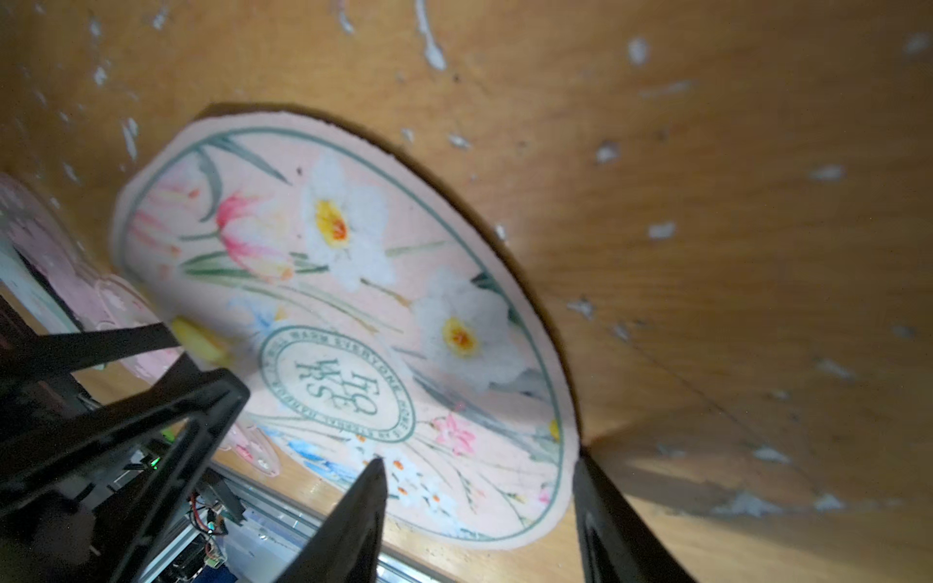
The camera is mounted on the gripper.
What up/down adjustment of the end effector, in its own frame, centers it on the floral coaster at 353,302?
3.9 cm up
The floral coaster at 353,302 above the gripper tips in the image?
Yes
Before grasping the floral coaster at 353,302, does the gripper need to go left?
Yes
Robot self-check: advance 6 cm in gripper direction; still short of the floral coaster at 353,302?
No
